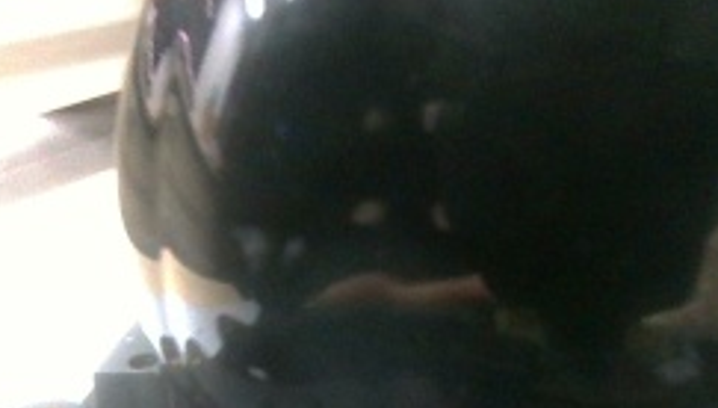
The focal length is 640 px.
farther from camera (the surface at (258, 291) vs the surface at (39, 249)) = the surface at (39, 249)
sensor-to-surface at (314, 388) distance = 6 centimeters
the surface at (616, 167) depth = 5 centimeters
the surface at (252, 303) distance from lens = 6 centimeters
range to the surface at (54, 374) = 23 centimeters
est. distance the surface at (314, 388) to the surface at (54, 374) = 20 centimeters
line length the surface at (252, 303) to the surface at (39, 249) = 31 centimeters
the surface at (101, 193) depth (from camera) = 38 centimeters
